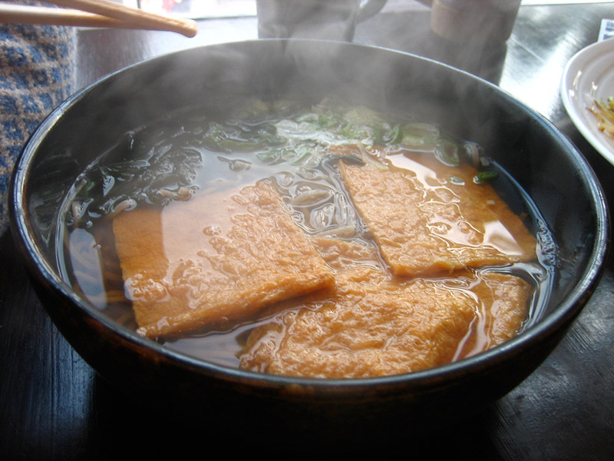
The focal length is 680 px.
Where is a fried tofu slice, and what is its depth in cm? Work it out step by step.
Pixel: (382, 325)
Edge pixels: (244, 350), (525, 302)
Apparent size = √((525 - 244)² + (350 - 302)²) = 285 px
Physical size ≈ 8.2 cm
Depth = focal length × physical size / apparent size = 680 × 8.2 / 285 = 19.6 cm
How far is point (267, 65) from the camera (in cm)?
28.5
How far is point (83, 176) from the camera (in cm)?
24.3
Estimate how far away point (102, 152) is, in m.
0.253
